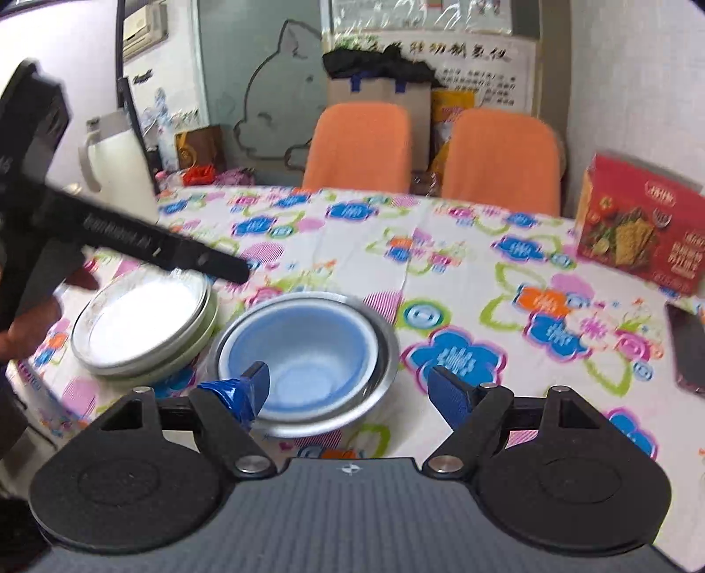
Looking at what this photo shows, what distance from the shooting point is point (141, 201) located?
535 mm

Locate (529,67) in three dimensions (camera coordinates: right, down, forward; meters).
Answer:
(0.731, -0.908, 0.984)

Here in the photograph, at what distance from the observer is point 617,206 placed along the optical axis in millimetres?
334

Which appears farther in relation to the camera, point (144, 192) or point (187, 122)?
point (187, 122)

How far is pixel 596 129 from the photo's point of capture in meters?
0.751

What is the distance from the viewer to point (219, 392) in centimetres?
9.3

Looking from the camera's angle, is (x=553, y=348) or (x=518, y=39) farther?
(x=518, y=39)

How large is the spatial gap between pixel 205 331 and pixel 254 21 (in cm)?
176.7

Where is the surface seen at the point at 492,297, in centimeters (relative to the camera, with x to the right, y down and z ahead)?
(15.6, 1.0, 34.6)

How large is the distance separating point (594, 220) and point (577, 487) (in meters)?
0.460

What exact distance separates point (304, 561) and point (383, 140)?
1040 millimetres

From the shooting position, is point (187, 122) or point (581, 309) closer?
point (581, 309)

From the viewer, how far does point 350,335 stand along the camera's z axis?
0.836ft

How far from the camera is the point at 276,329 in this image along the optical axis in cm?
26.9

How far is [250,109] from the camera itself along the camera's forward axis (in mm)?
1576

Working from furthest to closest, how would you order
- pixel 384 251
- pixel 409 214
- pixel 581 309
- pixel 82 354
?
pixel 409 214 > pixel 384 251 > pixel 581 309 > pixel 82 354

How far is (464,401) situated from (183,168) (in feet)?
6.645

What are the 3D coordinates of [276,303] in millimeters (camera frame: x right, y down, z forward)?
(-66, 13, 281)

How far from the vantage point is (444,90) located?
1.148 m

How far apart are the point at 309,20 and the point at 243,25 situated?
0.412 m

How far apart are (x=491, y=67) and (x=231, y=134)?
1.451 metres

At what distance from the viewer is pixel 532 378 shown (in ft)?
0.823

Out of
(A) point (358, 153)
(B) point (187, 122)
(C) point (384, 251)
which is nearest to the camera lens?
(C) point (384, 251)
